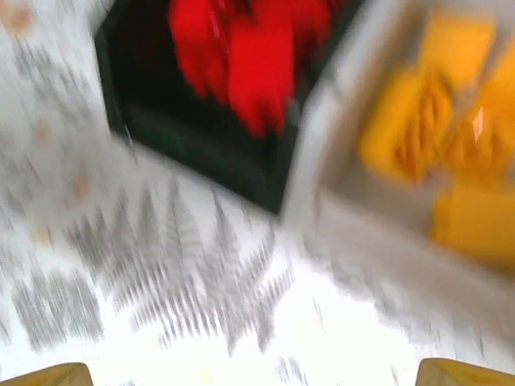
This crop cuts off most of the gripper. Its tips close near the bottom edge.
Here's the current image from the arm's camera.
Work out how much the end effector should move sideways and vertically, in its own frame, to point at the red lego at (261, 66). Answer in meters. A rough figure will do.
You'd move 0.01 m to the right and 0.06 m up.
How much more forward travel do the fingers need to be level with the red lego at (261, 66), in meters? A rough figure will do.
Around 0.14 m to go.
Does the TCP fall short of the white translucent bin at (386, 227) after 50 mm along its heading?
Yes.
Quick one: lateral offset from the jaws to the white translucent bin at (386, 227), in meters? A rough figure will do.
0.06 m to the right, more or less.
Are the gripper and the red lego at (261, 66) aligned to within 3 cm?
No.
